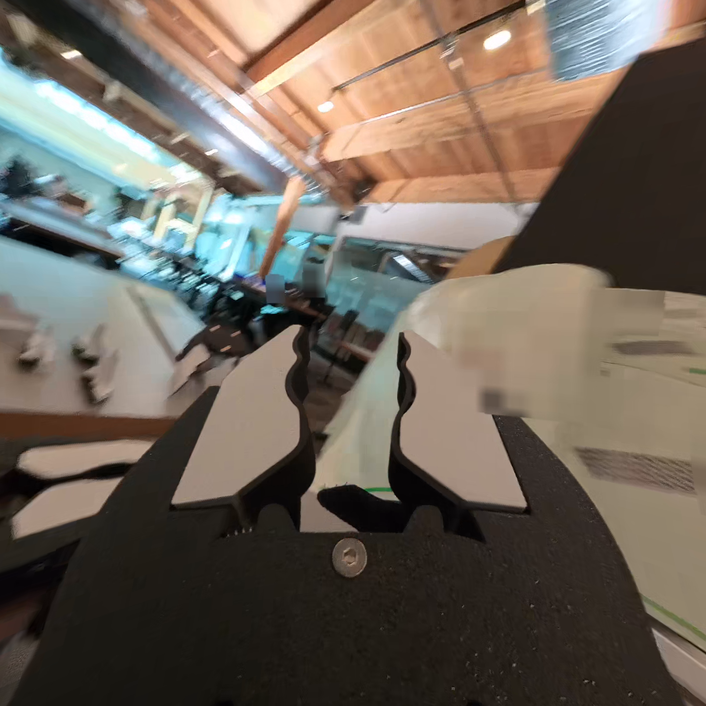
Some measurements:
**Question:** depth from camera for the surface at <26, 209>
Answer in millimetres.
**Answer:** 2163

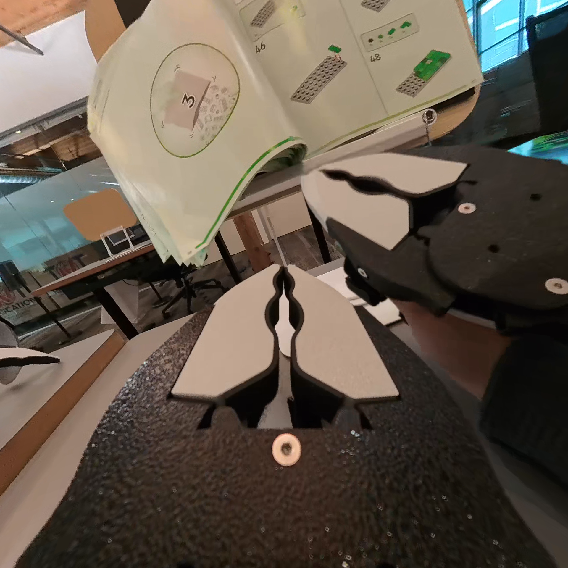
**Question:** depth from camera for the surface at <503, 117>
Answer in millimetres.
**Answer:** 2544

